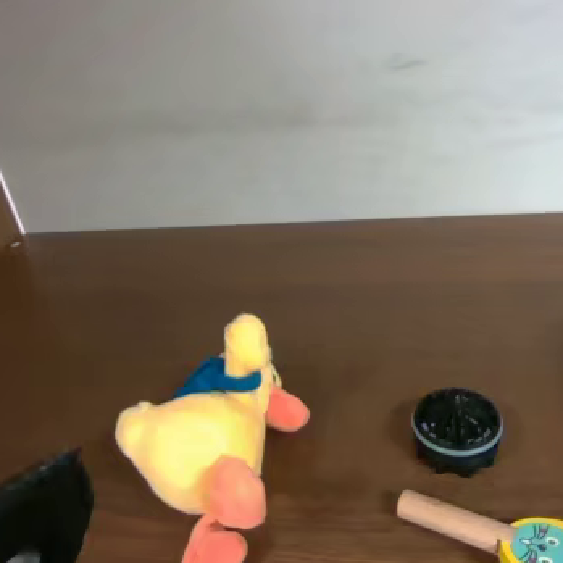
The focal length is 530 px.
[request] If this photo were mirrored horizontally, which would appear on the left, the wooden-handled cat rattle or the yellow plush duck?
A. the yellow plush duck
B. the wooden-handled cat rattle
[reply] B
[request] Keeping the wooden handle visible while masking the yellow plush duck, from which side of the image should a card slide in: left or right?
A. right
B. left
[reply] B
